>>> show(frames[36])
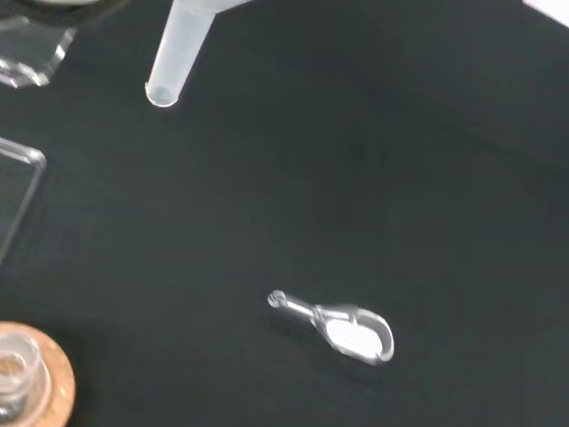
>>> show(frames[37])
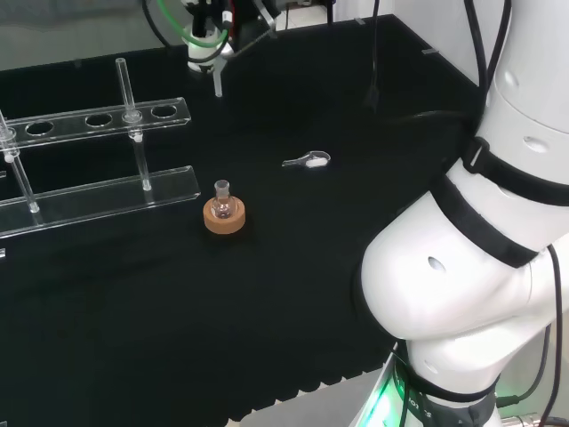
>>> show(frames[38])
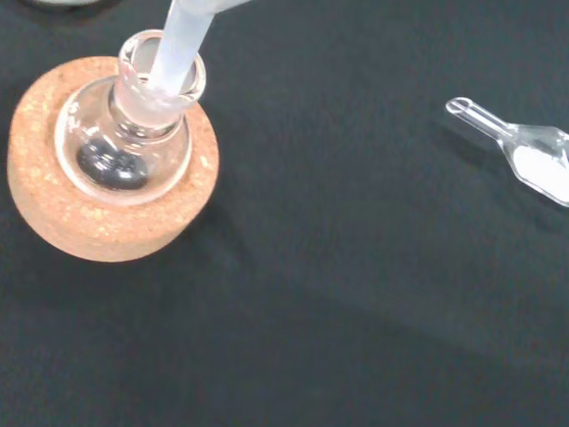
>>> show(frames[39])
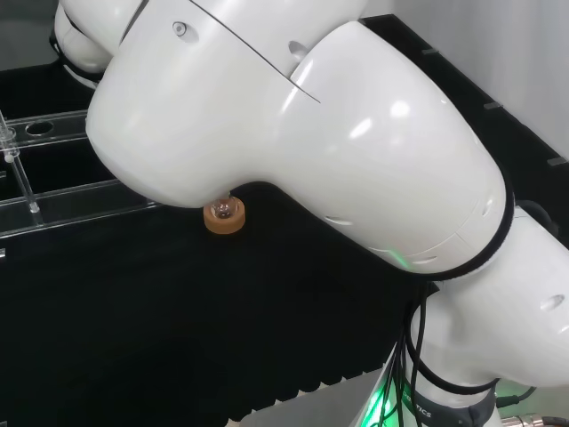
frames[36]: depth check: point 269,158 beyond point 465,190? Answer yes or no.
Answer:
No
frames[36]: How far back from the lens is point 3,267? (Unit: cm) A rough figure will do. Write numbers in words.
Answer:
Forty centimetres
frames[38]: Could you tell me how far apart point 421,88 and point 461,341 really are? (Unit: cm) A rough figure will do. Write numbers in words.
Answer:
Fourteen centimetres
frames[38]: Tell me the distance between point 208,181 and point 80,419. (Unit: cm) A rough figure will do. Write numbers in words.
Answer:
Ten centimetres
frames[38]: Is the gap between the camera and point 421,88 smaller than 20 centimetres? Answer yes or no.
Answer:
No
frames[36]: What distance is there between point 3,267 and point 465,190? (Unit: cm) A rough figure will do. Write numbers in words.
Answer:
Forty-five centimetres
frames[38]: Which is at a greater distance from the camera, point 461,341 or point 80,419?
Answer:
Point 461,341
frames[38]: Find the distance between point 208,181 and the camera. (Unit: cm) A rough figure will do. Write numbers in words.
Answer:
Twenty-five centimetres
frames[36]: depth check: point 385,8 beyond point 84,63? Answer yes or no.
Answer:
Yes
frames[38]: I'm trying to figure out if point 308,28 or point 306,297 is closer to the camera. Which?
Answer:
Point 306,297
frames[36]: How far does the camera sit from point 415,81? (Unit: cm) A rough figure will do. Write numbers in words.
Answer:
Seventy-one centimetres
